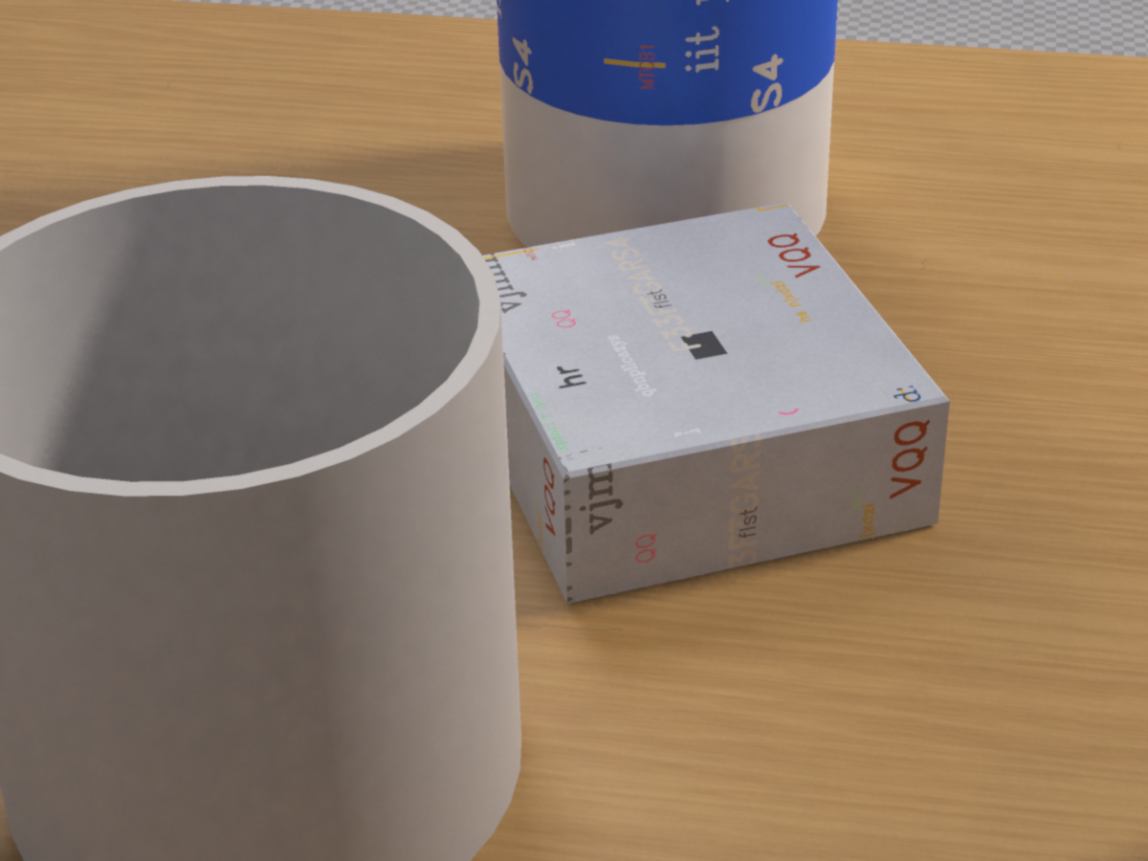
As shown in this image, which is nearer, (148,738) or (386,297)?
(148,738)

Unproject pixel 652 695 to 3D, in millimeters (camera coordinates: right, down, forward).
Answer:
(14, 45, 366)

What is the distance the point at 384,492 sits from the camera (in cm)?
28.3

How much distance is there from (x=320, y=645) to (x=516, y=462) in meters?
0.12

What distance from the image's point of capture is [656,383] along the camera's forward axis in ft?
1.28

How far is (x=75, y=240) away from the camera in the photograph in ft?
1.09

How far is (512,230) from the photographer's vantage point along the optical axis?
1.630 ft

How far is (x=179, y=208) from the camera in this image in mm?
339

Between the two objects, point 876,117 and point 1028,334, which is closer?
point 1028,334

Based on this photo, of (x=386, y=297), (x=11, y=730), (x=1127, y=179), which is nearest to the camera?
(x=11, y=730)

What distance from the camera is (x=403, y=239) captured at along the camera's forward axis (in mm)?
332

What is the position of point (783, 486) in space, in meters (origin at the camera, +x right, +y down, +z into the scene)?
(0.038, 0.010, 0.385)

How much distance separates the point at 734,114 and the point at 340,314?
0.446 ft

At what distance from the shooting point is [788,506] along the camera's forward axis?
15.27 inches

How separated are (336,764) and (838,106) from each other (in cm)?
29.3

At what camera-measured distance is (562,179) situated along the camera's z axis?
0.47 m

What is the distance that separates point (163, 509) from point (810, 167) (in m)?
0.24
